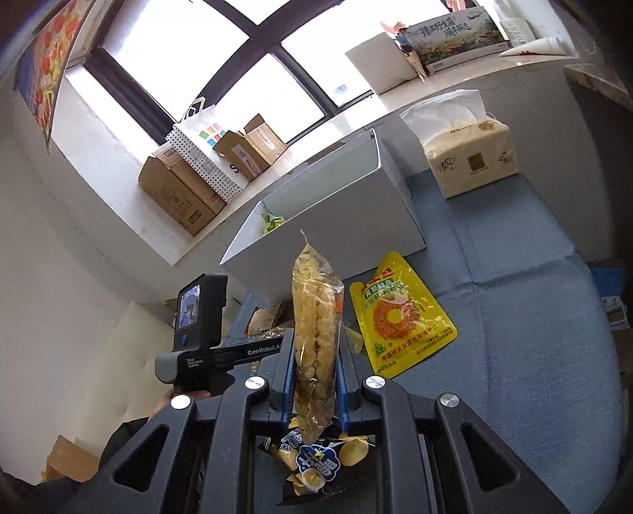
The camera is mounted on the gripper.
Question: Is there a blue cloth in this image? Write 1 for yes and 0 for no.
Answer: 1

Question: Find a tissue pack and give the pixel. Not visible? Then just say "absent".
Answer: column 469, row 154

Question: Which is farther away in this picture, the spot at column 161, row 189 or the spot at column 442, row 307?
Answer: spot at column 161, row 189

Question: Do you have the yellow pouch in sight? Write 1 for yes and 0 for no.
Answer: 1

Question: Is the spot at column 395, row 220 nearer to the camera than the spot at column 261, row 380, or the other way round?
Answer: spot at column 261, row 380

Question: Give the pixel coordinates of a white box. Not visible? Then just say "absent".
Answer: column 328, row 213

